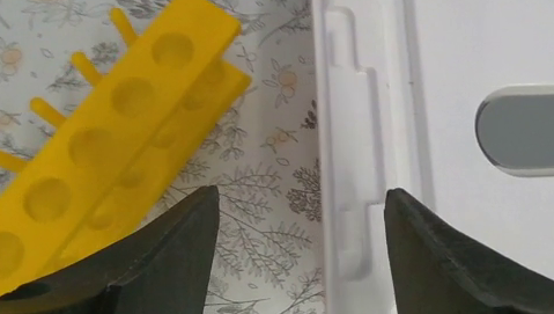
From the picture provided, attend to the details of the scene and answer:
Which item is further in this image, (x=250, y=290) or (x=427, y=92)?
(x=250, y=290)

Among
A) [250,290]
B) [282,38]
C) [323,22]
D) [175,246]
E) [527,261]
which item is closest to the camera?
[175,246]

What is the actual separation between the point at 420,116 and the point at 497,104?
3.3cm

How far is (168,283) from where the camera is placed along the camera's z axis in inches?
3.91

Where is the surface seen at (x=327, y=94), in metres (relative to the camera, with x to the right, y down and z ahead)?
(0.021, -0.025, 0.197)

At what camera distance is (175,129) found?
1.091 ft

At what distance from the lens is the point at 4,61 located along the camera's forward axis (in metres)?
0.355

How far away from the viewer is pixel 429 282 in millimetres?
97

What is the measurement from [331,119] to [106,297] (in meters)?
0.133

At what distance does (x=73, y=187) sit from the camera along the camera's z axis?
247mm

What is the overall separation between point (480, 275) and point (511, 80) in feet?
0.453

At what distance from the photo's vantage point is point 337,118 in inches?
7.60

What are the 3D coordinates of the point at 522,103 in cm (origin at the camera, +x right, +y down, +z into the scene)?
(9.9, -2.1, 19.2)

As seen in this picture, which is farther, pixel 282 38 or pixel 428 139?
pixel 282 38

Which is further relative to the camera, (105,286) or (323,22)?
(323,22)

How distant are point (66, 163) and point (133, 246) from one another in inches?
6.58

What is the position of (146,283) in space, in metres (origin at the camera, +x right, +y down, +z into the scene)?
(-0.022, 0.021, 0.087)

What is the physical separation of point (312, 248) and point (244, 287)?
0.051 metres

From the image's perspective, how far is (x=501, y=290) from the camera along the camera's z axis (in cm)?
7.4

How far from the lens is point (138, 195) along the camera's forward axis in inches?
12.73

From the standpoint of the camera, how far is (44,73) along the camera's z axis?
354 mm

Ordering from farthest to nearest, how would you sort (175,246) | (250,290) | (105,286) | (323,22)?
1. (250,290)
2. (323,22)
3. (175,246)
4. (105,286)
